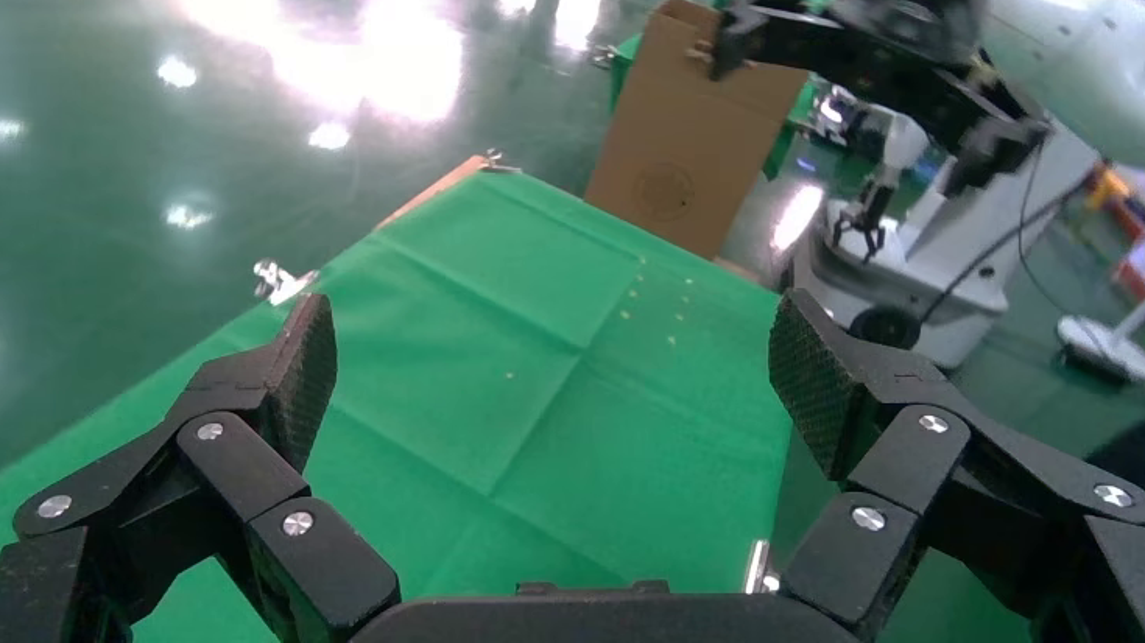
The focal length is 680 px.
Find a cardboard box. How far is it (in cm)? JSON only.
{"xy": [694, 128], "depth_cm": 184.2}
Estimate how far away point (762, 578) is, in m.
0.667
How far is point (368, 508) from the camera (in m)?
0.613
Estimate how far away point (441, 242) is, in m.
0.994
